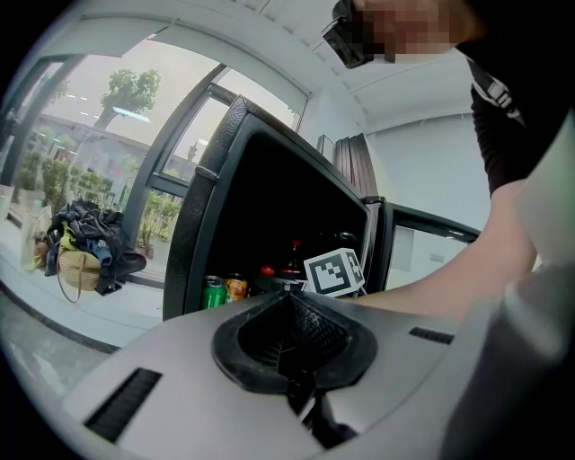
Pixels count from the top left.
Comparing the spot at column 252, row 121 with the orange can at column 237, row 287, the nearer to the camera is the spot at column 252, row 121.
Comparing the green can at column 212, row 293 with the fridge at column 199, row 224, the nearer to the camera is the fridge.
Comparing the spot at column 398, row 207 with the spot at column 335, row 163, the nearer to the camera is the spot at column 398, row 207.
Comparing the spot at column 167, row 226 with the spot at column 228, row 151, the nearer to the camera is the spot at column 228, row 151.
